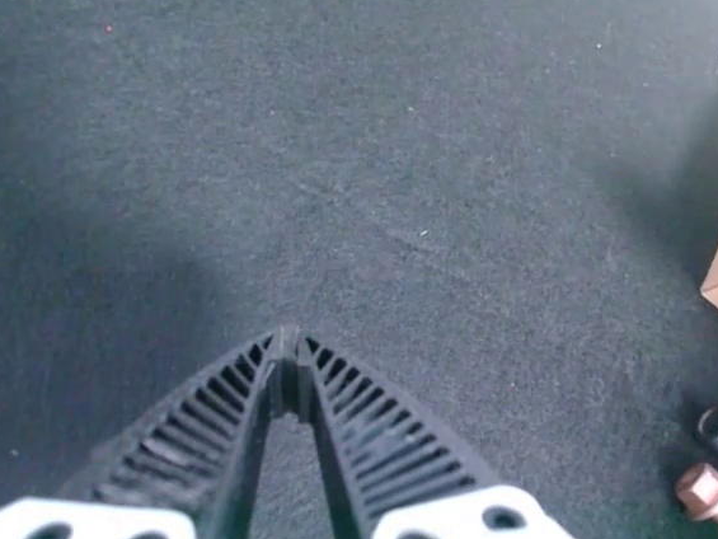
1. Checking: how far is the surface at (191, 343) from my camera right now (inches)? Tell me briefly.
The surface at (191, 343) appears at a camera distance of 6.7 in.
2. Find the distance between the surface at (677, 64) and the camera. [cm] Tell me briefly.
The surface at (677, 64) appears at a camera distance of 29.1 cm.
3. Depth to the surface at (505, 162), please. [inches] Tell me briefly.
The distance between the lens and the surface at (505, 162) is 9.2 in.
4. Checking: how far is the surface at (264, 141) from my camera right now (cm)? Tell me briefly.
From the lens, the surface at (264, 141) is about 20.5 cm away.
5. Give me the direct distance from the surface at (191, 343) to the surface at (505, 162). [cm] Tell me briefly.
The real-world distance between the surface at (191, 343) and the surface at (505, 162) is approximately 14.3 cm.
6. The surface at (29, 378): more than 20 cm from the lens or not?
No
